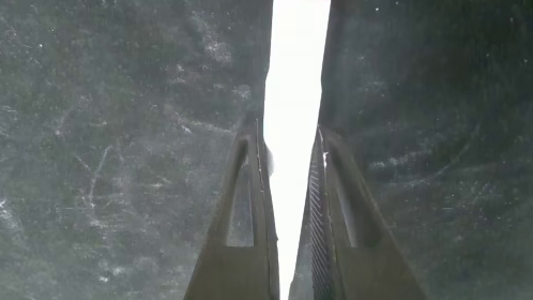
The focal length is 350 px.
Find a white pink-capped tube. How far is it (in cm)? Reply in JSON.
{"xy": [297, 95], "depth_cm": 10.3}
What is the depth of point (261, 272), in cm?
7.9
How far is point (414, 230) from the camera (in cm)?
14.5
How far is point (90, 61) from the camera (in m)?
0.100
